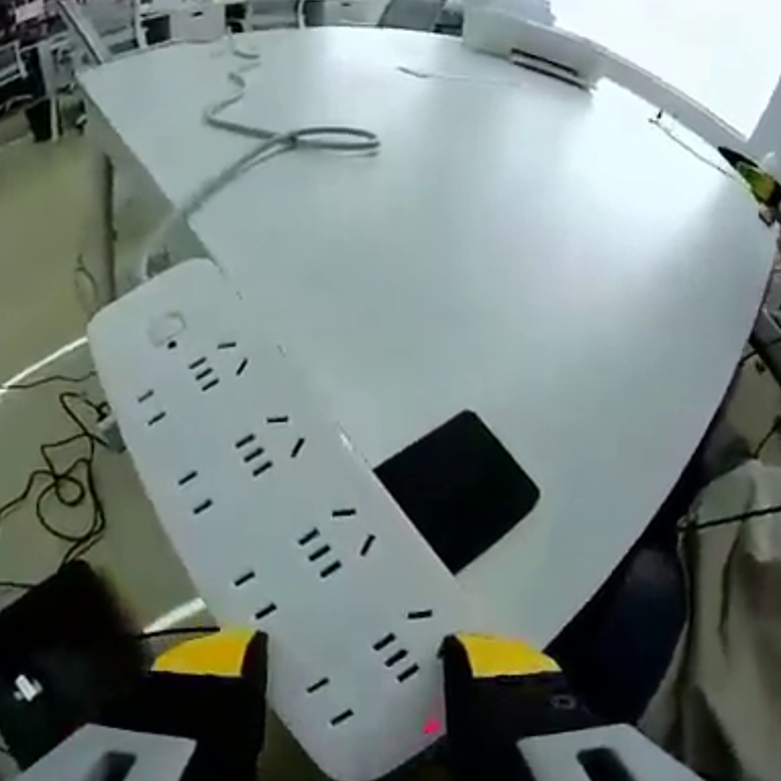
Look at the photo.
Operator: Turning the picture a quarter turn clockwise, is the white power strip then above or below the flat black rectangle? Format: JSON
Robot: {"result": "above"}
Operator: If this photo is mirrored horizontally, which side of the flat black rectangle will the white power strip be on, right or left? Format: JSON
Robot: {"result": "right"}
